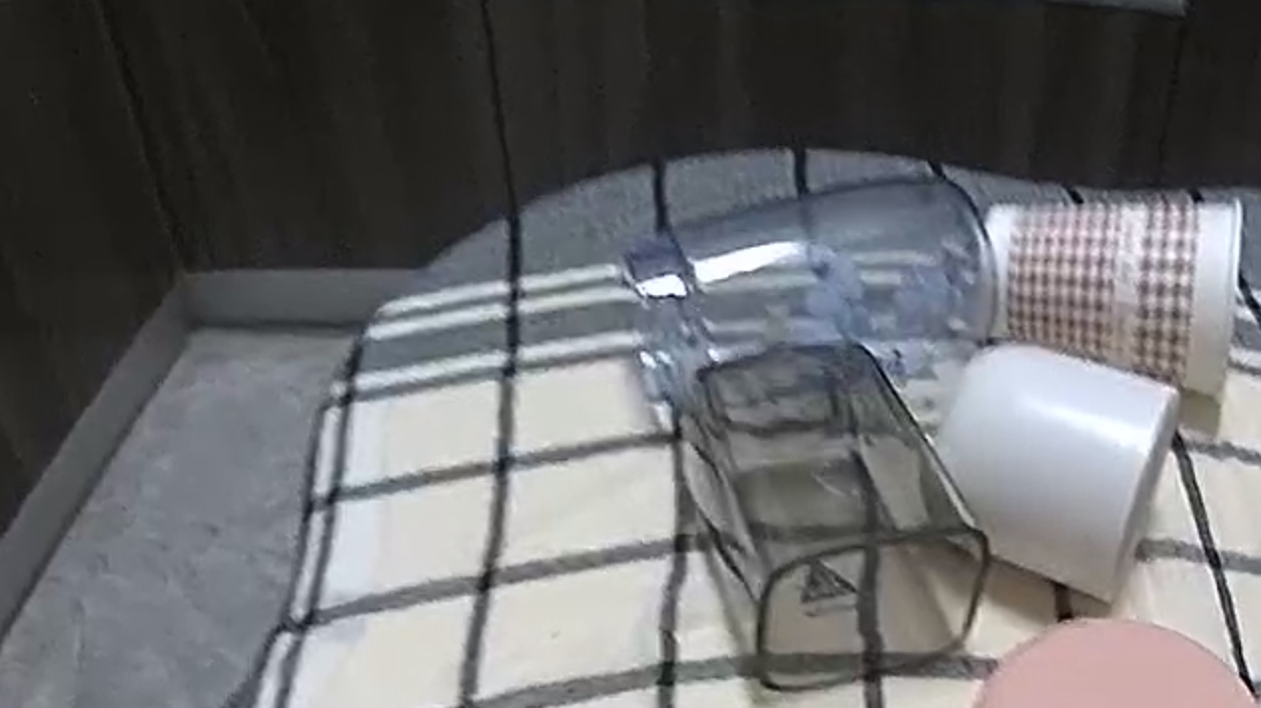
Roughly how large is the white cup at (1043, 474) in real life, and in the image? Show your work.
True span ≈ 6.4 cm
Opposite edges: (1016, 566), (1077, 360)
Span in pixels = √((1077 − 1016)² + (566 − 360)²) = 215 px
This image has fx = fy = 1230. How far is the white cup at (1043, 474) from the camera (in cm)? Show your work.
Depth = focal length × true span / span in pixels = 1230 × 6.4 / 215 = 36.6 cm
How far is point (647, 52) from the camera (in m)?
1.018
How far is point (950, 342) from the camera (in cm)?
41.9
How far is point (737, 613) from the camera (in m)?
0.377
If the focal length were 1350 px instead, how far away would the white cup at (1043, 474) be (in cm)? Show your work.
Depth = focal length × true span / span in pixels = 1350 × 6.4 / 215 = 40.2 cm
